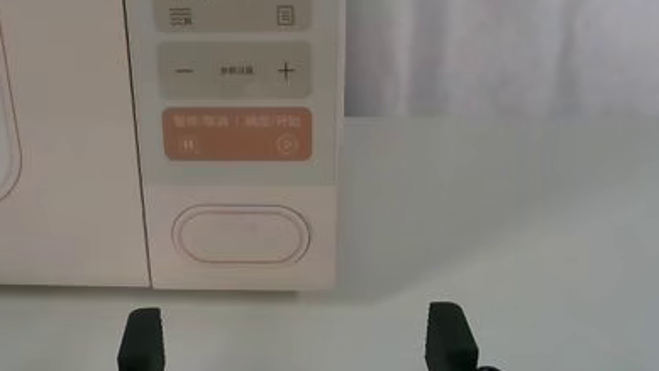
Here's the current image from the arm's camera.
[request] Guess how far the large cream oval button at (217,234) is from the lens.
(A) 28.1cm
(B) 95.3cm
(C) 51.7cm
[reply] (A) 28.1cm
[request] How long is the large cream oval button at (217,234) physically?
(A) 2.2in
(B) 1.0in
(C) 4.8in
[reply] (A) 2.2in
